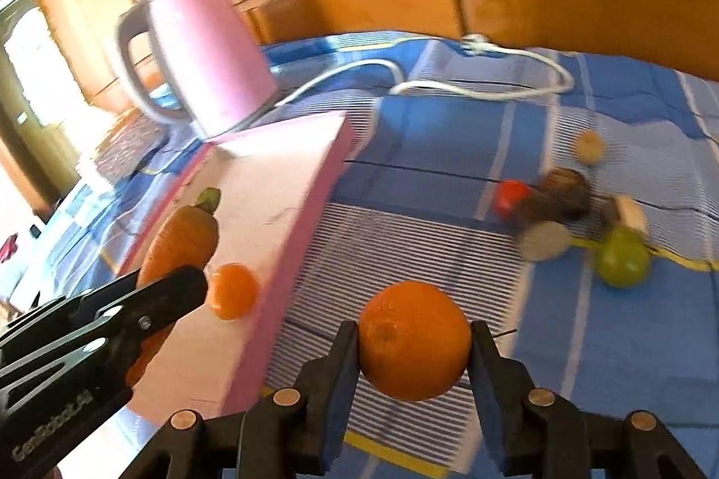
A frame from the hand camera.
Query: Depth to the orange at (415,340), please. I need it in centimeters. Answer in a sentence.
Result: The orange at (415,340) appears at a camera distance of 10.1 centimeters.
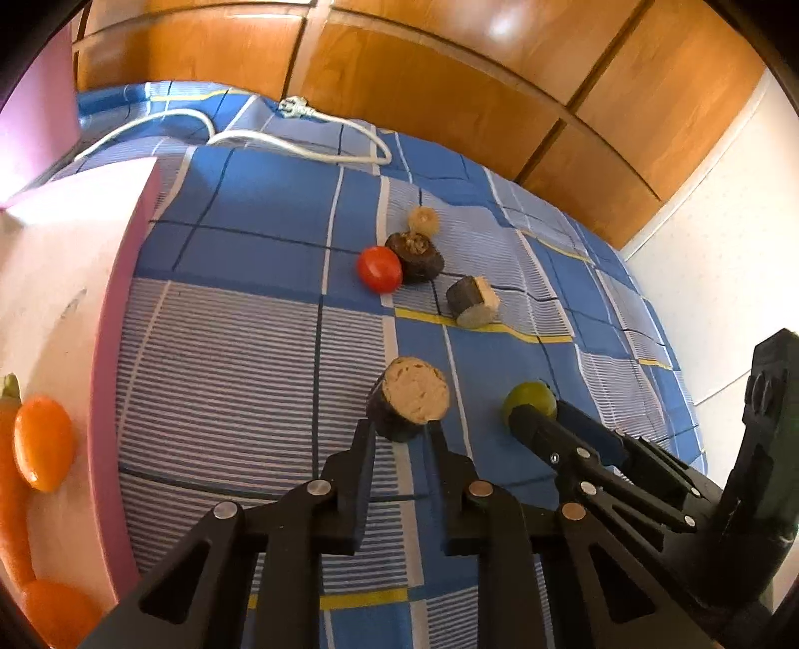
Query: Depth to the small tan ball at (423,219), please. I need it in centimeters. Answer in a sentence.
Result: The small tan ball at (423,219) appears at a camera distance of 22.7 centimeters.
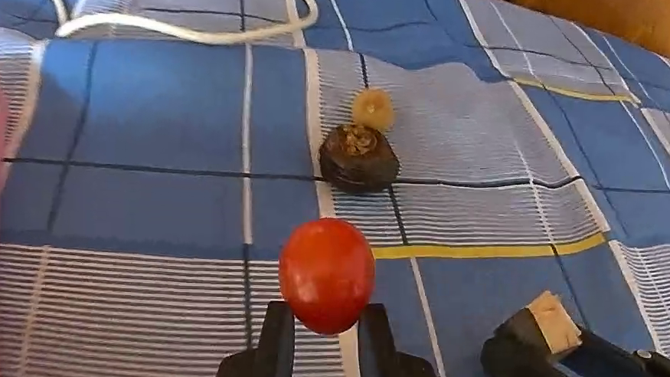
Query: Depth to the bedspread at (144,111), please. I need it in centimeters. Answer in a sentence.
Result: The bedspread at (144,111) appears at a camera distance of 25.0 centimeters.
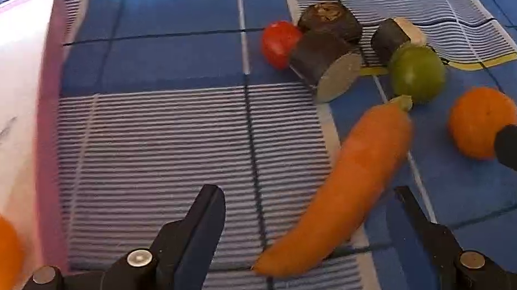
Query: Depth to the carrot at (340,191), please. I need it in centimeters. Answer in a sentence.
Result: The carrot at (340,191) appears at a camera distance of 13.7 centimeters.
